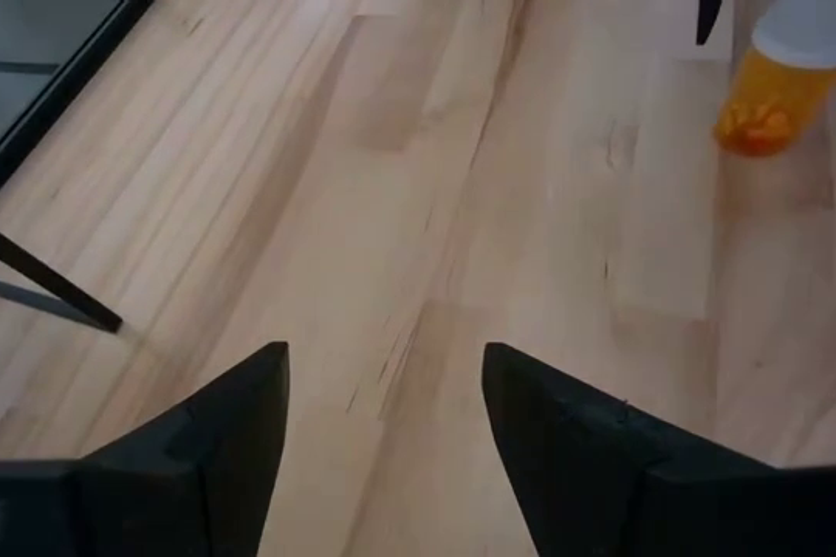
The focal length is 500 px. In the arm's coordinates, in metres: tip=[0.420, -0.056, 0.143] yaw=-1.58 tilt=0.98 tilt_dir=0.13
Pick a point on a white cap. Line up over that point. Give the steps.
White cap: at (798, 31)
Where the gripper would land: (439, 506)
Gap right in the image ≈ 0.192 m
Gap up in the image ≈ 0.183 m
Image right, in the arm's axes = (cos(yaw), sin(yaw)) = (cos(-1.58), sin(-1.58)) = (-0.009, -1.000)
Image up, in the arm's axes = (-sin(yaw), cos(yaw)) = (1.000, -0.009)
Move = gap right × image right + gap up × image up = 0.192 × (-0.009, -1.000) + 0.183 × (1.000, -0.009) = (0.181, -0.194) m
Goal = tip + move = (0.420, -0.056) + (0.181, -0.194) = (0.601, -0.250) m
Distance to move = √(0.181² + (-0.194)²) = 0.265 m
Lined up to begin with (within 0.02 m)? 0.265 ≥ 0.02, so no
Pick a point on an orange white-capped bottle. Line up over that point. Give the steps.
Orange white-capped bottle: at (790, 64)
Where the gripper would land: (439, 506)
Gap right in the image ≈ 0.186 m
Gap up in the image ≈ 0.170 m
Image right, in the arm's axes = (cos(yaw), sin(yaw)) = (cos(-1.58), sin(-1.58)) = (-0.009, -1.000)
Image up, in the arm's axes = (-sin(yaw), cos(yaw)) = (1.000, -0.009)
Move = gap right × image right + gap up × image up = 0.186 × (-0.009, -1.000) + 0.170 × (1.000, -0.009) = (0.168, -0.188) m
Goal = tip + move = (0.420, -0.056) + (0.168, -0.188) = (0.588, -0.244) m
Distance to move = √(0.168² + (-0.188)²) = 0.252 m
Lined up to begin with (within 0.02 m)? 0.252 ≥ 0.02, so no
